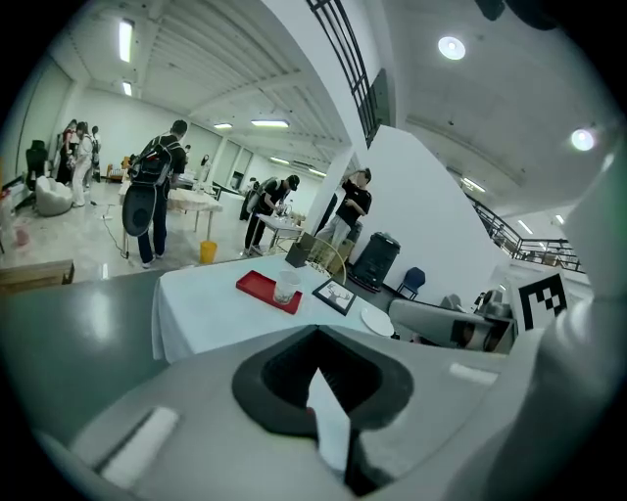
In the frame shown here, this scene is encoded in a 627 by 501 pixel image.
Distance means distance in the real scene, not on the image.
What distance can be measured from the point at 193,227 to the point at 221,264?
8.981ft

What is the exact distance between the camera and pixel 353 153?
2.491 metres

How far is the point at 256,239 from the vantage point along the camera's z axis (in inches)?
93.85

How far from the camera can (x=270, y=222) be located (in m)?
2.093

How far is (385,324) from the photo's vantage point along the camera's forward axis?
527 millimetres

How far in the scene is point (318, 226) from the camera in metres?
2.920

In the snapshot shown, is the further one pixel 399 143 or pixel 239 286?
pixel 399 143

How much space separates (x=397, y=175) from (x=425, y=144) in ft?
8.000

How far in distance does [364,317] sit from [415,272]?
280.6 cm

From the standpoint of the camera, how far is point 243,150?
14.424 ft

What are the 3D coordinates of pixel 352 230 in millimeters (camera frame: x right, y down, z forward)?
(700, -400, 2685)

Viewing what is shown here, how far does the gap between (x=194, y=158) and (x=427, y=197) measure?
6.723m

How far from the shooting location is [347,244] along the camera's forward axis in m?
2.442

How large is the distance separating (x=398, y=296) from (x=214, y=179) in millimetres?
6529

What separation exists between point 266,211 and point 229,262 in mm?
2006

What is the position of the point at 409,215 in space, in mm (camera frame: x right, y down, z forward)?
(1955, -751, 2718)

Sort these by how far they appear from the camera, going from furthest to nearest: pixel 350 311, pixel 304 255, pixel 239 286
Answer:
pixel 304 255 → pixel 350 311 → pixel 239 286

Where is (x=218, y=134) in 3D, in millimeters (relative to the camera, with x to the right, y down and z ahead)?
(-3294, -4065, 3773)

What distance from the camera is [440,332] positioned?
3.77 inches

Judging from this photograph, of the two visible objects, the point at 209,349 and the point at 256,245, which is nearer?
the point at 209,349

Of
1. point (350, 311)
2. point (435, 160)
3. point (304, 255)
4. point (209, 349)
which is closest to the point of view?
point (209, 349)

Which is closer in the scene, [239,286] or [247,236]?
[239,286]

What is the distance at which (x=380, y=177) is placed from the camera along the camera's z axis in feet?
9.341
